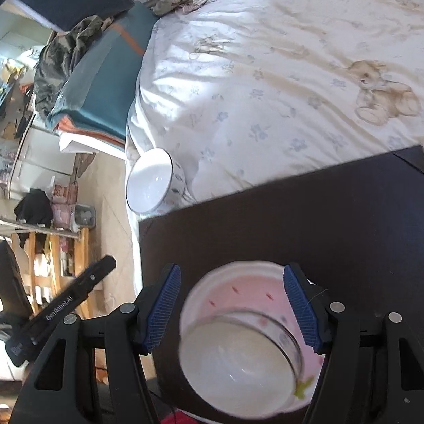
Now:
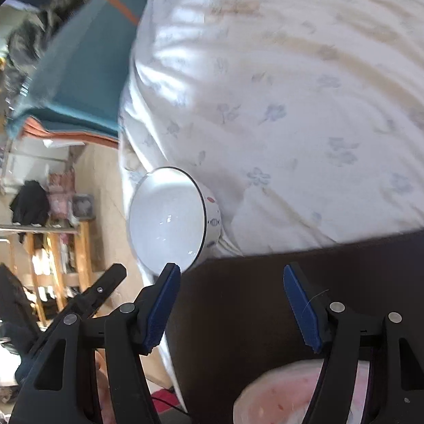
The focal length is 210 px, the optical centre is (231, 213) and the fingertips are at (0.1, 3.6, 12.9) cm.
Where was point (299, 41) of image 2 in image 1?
[242, 69]
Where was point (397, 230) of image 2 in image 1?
[294, 172]
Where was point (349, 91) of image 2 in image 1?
[268, 96]
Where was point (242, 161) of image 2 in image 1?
[200, 146]
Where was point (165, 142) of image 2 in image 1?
[157, 140]
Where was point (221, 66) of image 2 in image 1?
[194, 90]
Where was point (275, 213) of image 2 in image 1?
[216, 173]
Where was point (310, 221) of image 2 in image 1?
[236, 175]
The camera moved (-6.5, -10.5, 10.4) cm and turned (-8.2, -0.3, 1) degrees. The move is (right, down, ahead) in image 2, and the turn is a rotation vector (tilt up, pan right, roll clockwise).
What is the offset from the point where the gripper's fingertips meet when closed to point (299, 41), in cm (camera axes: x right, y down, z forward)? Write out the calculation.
In image 1: (242, 69)
Lens distortion: too large to triangulate
Depth by eye ~ 18.0 cm
Right of the camera ~ 8.2 cm
Down from the camera ~ -20.8 cm
Offset = (right, down, depth) - fingertips = (8.2, -20.8, 18.0) - (0.1, 3.6, 12.9) = (8.1, -24.4, 5.1) cm
Between the fingers? no
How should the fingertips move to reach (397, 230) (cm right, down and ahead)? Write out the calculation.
In image 1: (294, 172)
Lens distortion: too large to triangulate
Depth by eye ~ 14.4 cm
Right of the camera ~ 14.8 cm
Down from the camera ~ 1.5 cm
Offset = (right, down, depth) - fingertips = (14.8, 1.5, 14.4) - (0.1, 3.6, 12.9) = (14.7, -2.1, 1.5) cm
Between the fingers? no
